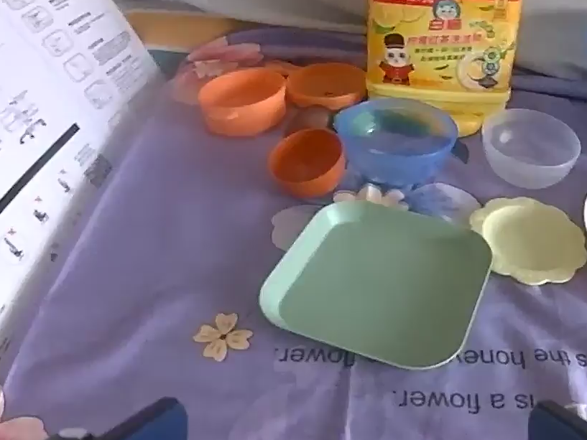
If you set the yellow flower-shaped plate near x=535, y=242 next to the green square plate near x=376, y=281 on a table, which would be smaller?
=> the yellow flower-shaped plate
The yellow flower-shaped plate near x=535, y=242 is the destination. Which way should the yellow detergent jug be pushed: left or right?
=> right
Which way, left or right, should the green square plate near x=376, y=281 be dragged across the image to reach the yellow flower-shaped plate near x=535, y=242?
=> right
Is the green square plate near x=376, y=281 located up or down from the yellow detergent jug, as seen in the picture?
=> down
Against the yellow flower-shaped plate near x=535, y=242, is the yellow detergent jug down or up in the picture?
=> up
